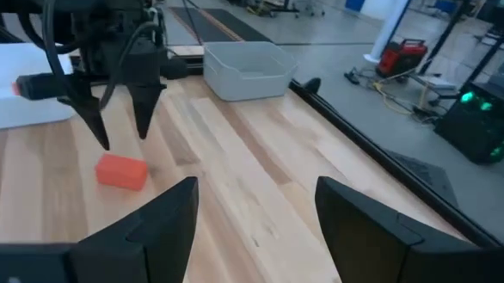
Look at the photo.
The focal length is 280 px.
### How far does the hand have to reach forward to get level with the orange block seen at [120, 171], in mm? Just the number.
234

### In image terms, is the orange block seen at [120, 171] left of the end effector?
Yes.

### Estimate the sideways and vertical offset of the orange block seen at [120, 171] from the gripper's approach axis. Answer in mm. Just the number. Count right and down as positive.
[-158, 110]

